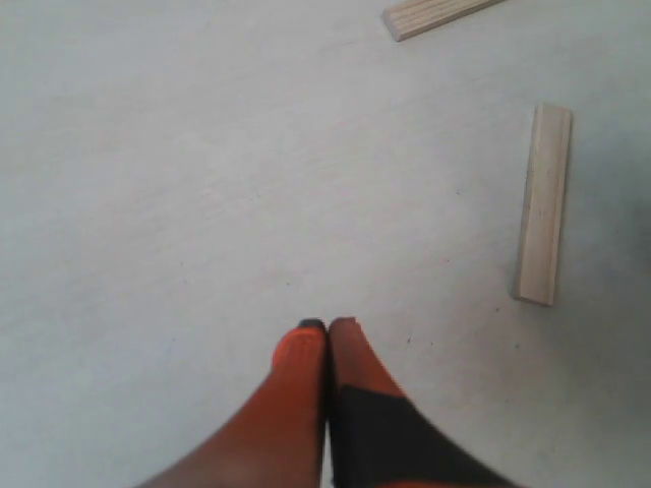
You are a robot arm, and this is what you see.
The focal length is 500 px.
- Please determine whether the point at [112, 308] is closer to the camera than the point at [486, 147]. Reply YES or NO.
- YES.
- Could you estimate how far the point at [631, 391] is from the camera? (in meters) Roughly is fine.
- Seen from the camera, the point at [631, 391] lies at a depth of 0.23 metres.
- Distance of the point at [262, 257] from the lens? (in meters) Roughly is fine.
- The point at [262, 257] is at a depth of 0.23 metres.
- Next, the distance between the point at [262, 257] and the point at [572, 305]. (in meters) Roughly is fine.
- As the crow flies, the point at [262, 257] to the point at [572, 305] is 0.15 metres.
